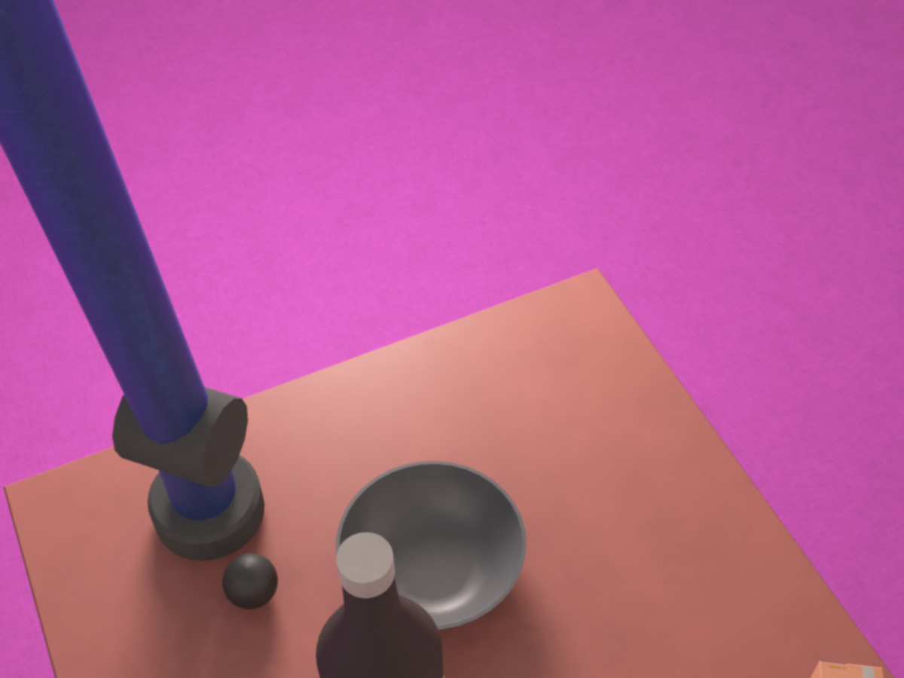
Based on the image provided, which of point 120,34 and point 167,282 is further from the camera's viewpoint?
point 120,34

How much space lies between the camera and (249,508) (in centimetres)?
98.0

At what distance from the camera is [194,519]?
0.97 m

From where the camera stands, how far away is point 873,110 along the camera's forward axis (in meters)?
2.42

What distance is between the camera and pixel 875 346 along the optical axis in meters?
2.06

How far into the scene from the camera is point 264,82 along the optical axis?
2509 mm

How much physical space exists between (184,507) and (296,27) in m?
1.84

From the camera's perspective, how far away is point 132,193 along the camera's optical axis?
7.599 ft

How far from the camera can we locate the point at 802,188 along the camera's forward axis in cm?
229.0

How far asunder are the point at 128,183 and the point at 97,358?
0.42 meters

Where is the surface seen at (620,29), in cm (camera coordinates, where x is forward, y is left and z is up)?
(259.3, -35.4, 65.0)

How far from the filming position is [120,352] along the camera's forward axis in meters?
0.79

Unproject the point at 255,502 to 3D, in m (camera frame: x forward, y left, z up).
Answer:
(0.986, 0.157, -0.130)

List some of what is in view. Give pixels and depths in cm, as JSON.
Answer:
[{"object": "bowl", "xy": [443, 536], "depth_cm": 99.6}]

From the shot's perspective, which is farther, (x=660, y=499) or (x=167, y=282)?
(x=167, y=282)

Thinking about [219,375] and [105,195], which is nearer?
[105,195]

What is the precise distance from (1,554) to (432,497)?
1.08 meters

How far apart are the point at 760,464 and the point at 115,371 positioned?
51.70 inches
